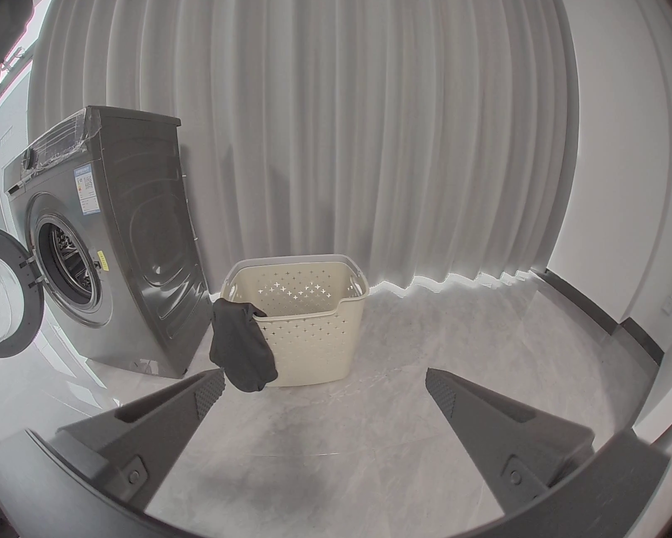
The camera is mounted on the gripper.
The estimated depth of pixel <264, 354> from the camera is 49.6 centimeters.
From pixel <354, 88> to pixel <212, 141> it is 62.9 centimeters.
Measured from the camera, pixel <354, 88> is 68.1 centimeters away.
In the comparison between pixel <482, 193> and pixel <212, 141>, the closer to the camera is pixel <212, 141>.
The depth of pixel <446, 265> is 116.0 centimeters.
The picture puts pixel <358, 395> at a depth of 63.9 centimeters.
